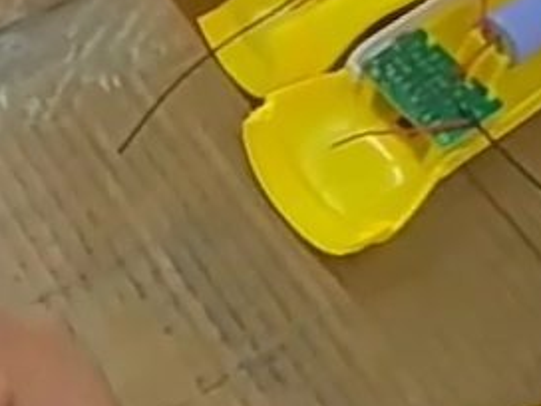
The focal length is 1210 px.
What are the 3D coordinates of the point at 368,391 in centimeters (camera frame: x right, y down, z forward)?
(2.6, 5.0, 33.6)

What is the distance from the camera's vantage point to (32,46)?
14.61 inches

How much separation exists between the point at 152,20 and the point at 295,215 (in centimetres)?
8.3

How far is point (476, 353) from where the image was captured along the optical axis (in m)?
0.341

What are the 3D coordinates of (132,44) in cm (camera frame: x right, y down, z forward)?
(-4.3, -5.0, 37.6)

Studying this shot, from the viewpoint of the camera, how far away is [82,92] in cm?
36.9

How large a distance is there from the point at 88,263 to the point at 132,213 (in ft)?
0.064

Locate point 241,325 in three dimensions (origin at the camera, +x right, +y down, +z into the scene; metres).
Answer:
(-0.008, 0.034, 0.341)

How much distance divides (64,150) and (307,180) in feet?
0.243

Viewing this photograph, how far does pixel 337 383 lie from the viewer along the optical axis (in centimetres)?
33.7

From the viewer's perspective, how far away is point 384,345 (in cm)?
34.2

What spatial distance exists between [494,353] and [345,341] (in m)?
0.040

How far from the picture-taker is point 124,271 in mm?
346

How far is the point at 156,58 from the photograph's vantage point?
0.376 m

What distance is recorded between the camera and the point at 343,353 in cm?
34.0

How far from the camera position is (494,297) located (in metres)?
0.348
